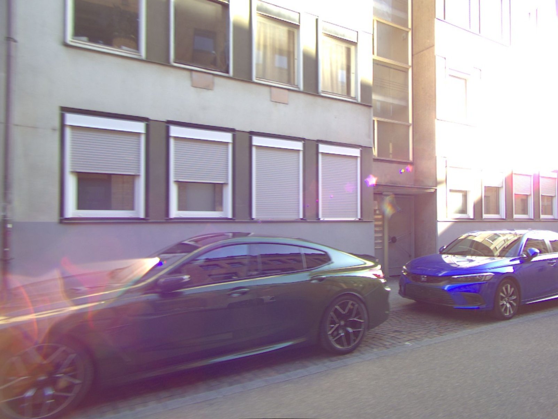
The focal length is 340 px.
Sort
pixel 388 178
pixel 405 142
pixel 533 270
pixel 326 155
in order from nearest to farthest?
pixel 533 270 → pixel 326 155 → pixel 388 178 → pixel 405 142

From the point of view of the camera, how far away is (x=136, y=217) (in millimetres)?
5953

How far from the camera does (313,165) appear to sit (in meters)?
7.63

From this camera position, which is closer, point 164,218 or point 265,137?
point 164,218

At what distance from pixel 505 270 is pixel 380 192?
4.25 meters

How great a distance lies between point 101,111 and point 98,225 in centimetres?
179

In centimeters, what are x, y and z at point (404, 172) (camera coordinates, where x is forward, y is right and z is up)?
(994, 365, 102)

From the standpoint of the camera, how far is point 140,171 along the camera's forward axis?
594cm

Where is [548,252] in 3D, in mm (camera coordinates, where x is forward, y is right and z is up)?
(6372, 5039, -774)

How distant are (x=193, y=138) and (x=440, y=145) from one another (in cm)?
691

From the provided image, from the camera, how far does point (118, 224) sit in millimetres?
5753

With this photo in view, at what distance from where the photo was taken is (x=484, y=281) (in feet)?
17.5

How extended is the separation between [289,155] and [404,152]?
15.3 feet

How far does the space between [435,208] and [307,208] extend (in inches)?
165

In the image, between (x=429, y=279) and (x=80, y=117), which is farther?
(x=429, y=279)

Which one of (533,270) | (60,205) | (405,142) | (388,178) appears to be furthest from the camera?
(405,142)

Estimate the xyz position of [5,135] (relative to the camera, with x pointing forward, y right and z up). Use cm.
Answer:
(495, -393, 101)

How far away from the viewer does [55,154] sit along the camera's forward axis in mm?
5403

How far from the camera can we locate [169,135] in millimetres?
6181

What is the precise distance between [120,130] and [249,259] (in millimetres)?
3577

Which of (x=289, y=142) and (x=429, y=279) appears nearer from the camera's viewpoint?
(x=429, y=279)

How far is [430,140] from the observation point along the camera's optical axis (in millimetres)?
9533

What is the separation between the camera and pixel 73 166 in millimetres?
5470
